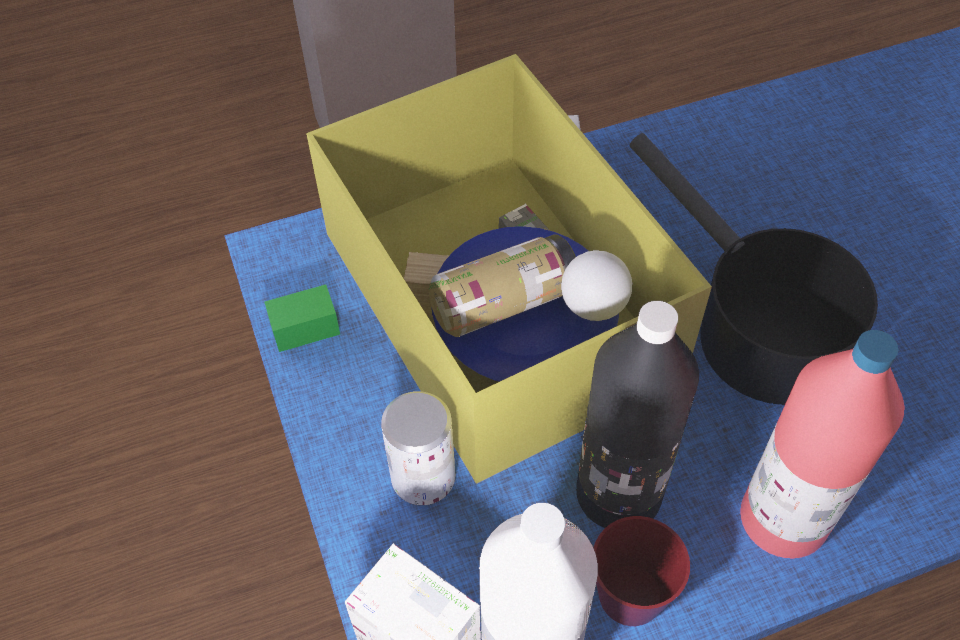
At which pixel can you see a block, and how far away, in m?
(302, 318), 1.144 m

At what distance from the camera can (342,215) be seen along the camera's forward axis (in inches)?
44.58

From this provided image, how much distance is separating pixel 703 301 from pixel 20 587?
5.040ft

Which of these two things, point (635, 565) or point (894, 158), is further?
point (894, 158)

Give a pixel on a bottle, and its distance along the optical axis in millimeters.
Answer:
(537,578), 734 millimeters

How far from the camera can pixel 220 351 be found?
227.1 cm

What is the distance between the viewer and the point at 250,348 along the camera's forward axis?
2275 millimetres

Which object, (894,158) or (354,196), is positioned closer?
(354,196)

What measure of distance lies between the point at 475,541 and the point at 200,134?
189.0 cm

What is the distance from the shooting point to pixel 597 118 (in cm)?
266.6

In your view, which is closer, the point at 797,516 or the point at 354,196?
the point at 797,516

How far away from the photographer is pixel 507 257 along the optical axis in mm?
1071

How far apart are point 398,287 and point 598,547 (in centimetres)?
31.3

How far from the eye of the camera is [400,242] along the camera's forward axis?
1.254 metres

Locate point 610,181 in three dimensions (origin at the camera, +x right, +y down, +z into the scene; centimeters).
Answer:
(13.7, -14.6, 109.8)

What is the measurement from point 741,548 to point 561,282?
1.052ft

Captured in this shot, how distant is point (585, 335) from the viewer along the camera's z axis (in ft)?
3.625

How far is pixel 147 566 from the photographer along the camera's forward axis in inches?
78.43

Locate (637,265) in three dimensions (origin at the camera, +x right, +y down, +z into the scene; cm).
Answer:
(16.9, -5.9, 112.2)
